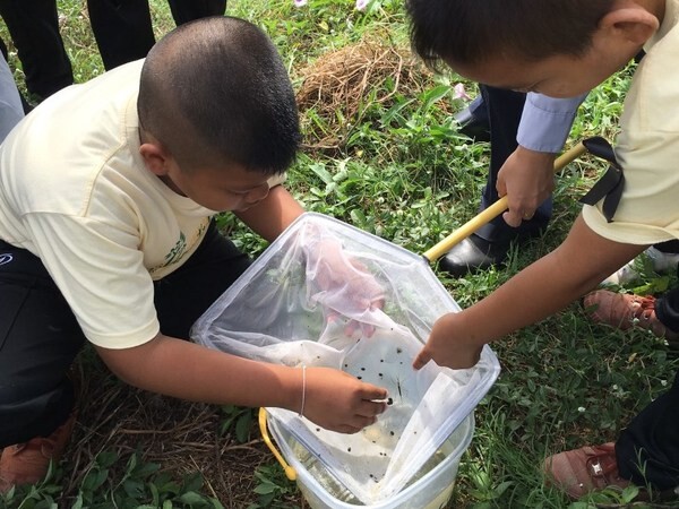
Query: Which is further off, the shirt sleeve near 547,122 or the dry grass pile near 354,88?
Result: The dry grass pile.
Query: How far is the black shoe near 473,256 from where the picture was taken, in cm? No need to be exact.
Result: 203 centimetres.
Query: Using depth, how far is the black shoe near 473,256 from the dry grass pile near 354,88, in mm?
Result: 522 millimetres.
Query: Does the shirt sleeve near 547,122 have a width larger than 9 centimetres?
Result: Yes.
